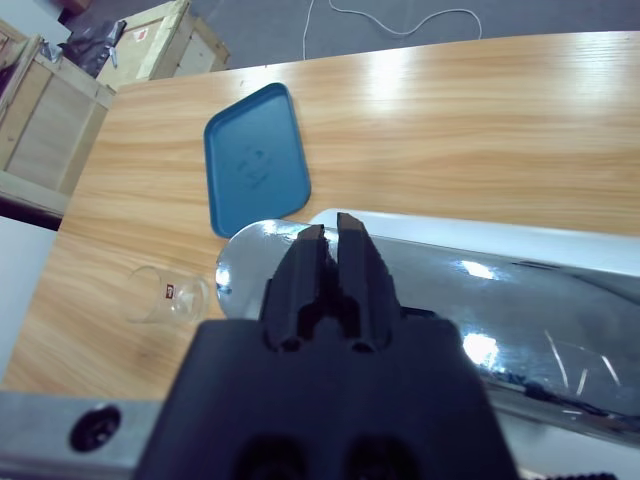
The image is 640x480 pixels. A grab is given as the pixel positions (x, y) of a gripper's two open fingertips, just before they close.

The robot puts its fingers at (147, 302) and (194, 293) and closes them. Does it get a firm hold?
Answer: No

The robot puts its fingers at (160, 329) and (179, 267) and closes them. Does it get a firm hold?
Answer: Yes

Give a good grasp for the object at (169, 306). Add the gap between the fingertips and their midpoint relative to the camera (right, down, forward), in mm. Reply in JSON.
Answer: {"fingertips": [[158, 329], [172, 265]], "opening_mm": 90, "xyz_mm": [-228, 61, 417]}

